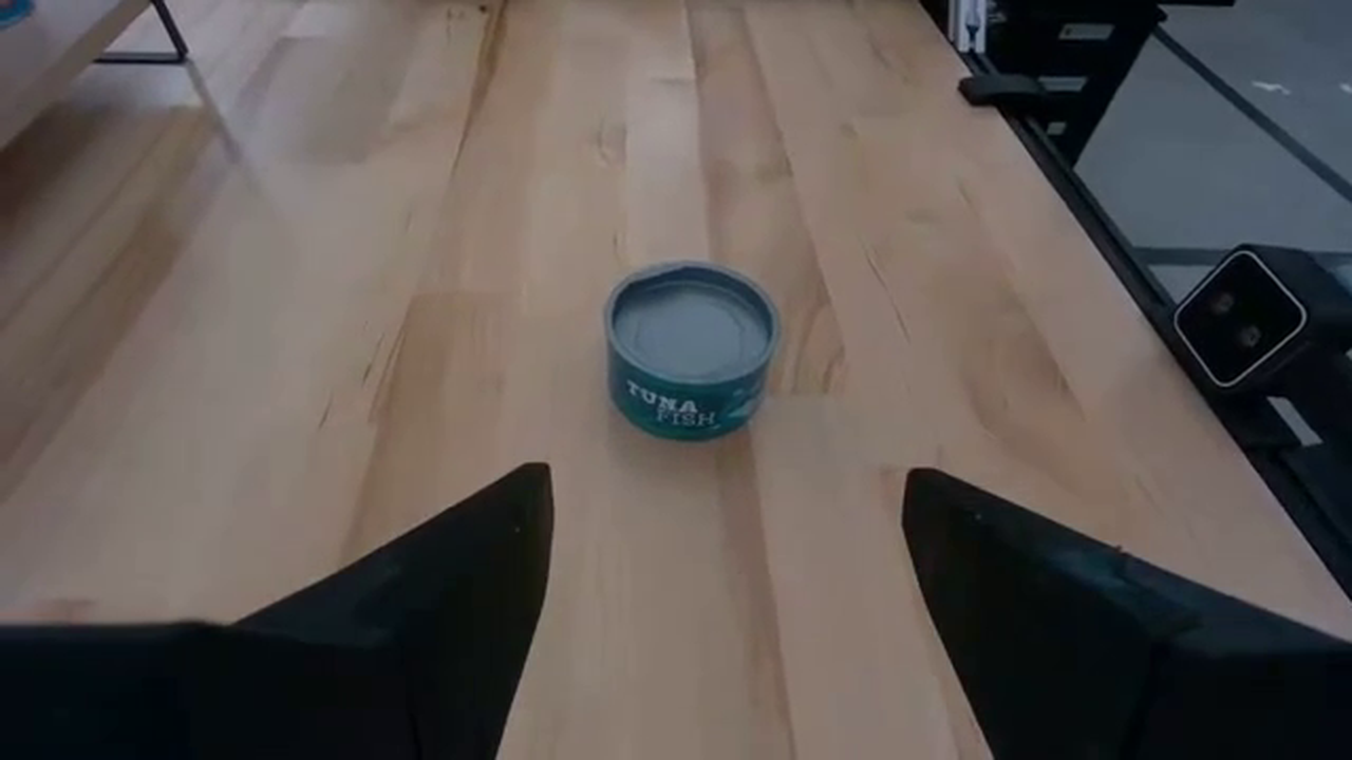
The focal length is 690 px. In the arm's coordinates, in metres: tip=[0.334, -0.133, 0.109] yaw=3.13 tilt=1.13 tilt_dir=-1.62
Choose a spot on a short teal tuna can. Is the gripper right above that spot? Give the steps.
Short teal tuna can: at (691, 319)
Spot straight below the gripper: (685, 750)
Offset right in the picture ≈ -0.001 m
Offset up in the picture ≈ 0.139 m
Picture right, in the arm's axes = (cos(yaw), sin(yaw)) = (cos(3.13), sin(3.13)) = (-1.000, 0.012)
Picture up, in the arm's axes = (-sin(yaw), cos(yaw)) = (-0.012, -1.000)
Move = offset right * picture right + offset up * picture up = -0.001 * (-1.000, 0.012) + 0.139 * (-0.012, -1.000) = (-0.001, -0.139) m
New position = tip + move = (0.334, -0.133) + (-0.001, -0.139) = (0.333, -0.272) m
Distance to move = sqrt((-0.001)^2 + (-0.139)^2) = 0.139 m
Lined up (within 0.02 m)? 0.139 >= 0.02, so no
